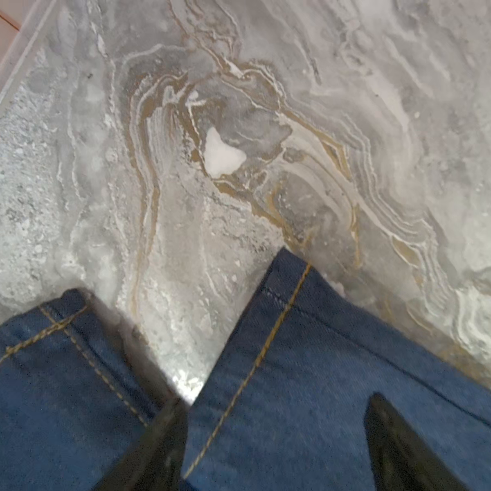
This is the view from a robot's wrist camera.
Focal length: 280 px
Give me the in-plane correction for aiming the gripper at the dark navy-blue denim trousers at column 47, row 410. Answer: left by 10.1 cm, down by 2.5 cm
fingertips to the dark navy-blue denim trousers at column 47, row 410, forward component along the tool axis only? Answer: about 1.6 cm
